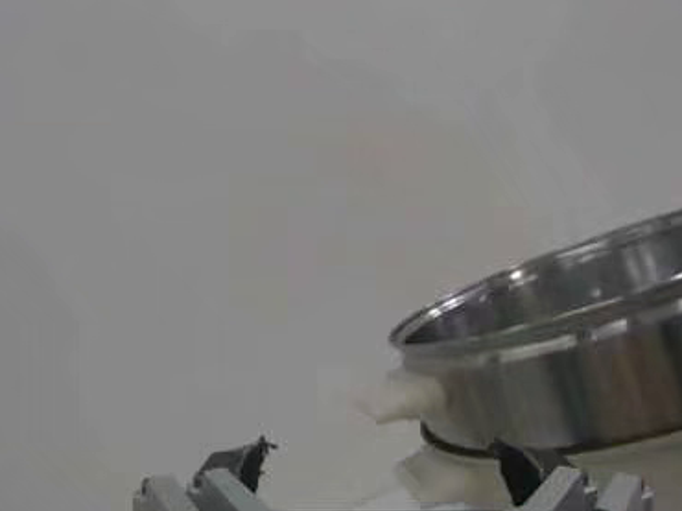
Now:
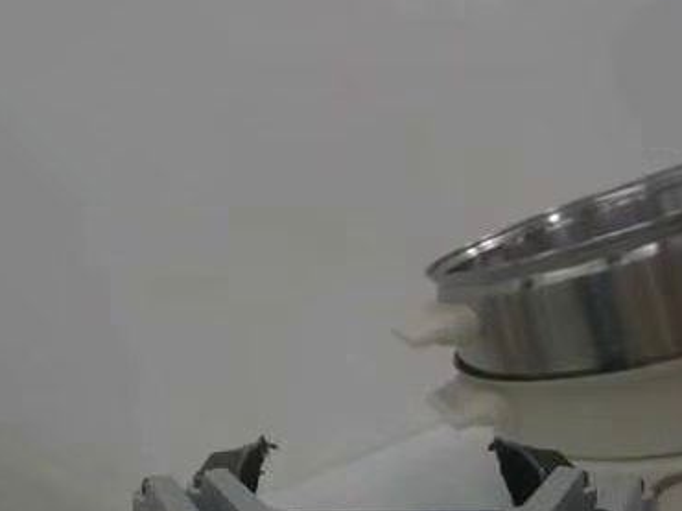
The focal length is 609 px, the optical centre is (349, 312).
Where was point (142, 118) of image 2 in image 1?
[95, 175]
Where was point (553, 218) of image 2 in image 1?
[516, 275]
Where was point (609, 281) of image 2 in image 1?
[579, 357]
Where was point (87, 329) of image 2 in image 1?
[35, 394]
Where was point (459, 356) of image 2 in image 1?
[426, 427]
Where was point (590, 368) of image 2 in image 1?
[564, 445]
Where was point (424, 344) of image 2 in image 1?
[389, 419]
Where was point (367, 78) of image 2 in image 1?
[326, 134]
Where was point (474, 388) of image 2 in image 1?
[443, 462]
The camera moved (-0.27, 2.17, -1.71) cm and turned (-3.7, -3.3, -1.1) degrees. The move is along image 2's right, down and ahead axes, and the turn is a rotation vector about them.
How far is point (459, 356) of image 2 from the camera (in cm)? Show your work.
Same point in image 1: (426, 427)
Lens distortion: small
Without the rotation = (426, 427) rotated by (3.7, 3.3, 1.1) degrees = (459, 389)
Disparity in y = 389 - 356 = 33 px
Pixels from centre = 389 - 312 = 77 px
Depth = (focal length × move down - pixels from centre × move ahead) / disparity = (609 × 2.17 - 77 × (-1.71)) / 33 = (1321.53 - (-131.67)) / 33 = 1453.2 / 33 = 44.0 cm
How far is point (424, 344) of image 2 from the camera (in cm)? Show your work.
Same point in image 1: (389, 419)
Lens distortion: small
Without the rotation = (389, 419) rotated by (3.7, 3.3, 1.1) degrees = (422, 380)
Disparity in y = 380 - 344 = 36 px
Pixels from centre = 380 - 312 = 68 px
Depth = (focal length × move down - pixels from centre × move ahead) / disparity = (609 × 2.17 - 68 × (-1.71)) / 36 = (1321.53 - (-116.28)) / 36 = 1437.81 / 36 = 39.9 cm
